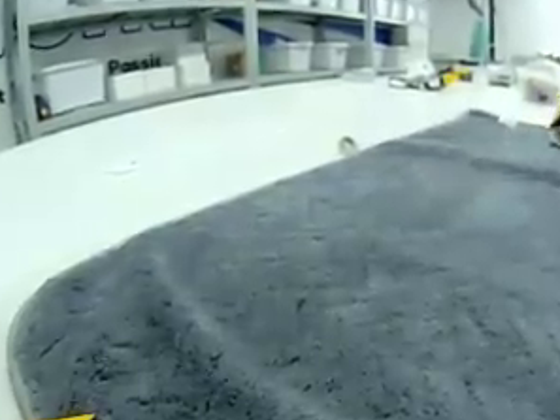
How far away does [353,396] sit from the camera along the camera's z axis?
11.8cm

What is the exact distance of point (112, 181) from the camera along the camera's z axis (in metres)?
0.39

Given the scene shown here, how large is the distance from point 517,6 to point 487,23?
4.14 meters

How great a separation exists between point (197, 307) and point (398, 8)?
4.72 meters

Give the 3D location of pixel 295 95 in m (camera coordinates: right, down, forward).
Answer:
(0.035, -0.301, 1.018)

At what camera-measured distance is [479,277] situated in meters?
0.18

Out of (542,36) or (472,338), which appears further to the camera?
(542,36)

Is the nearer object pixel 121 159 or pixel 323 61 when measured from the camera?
pixel 121 159

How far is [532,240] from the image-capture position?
0.21 meters

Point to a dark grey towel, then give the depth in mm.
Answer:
(378, 306), 164 mm

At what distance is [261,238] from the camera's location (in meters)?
0.23

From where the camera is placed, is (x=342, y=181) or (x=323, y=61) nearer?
(x=342, y=181)

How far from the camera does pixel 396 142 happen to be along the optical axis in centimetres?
43.8

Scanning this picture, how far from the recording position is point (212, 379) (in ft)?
0.43

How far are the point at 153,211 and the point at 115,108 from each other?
2153 mm

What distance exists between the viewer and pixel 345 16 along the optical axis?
3382 millimetres

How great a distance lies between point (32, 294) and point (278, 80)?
2.99 meters

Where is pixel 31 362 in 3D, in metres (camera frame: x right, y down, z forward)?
(-0.110, 0.062, 0.140)
